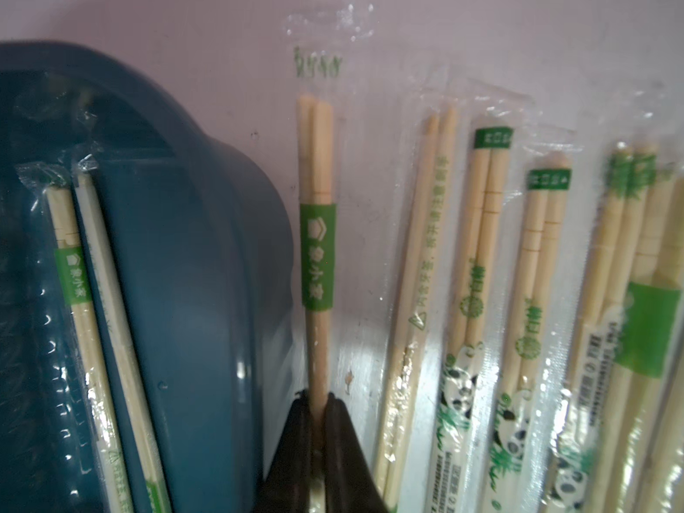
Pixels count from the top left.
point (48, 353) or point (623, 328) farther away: point (48, 353)
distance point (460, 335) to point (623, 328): 4.9 centimeters
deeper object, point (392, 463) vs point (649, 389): point (392, 463)
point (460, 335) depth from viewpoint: 11.5 centimeters
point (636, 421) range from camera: 10.9 centimeters
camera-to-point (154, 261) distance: 12.1 centimeters
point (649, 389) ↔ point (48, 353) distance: 24.3 centimeters
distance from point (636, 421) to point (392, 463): 8.6 centimeters
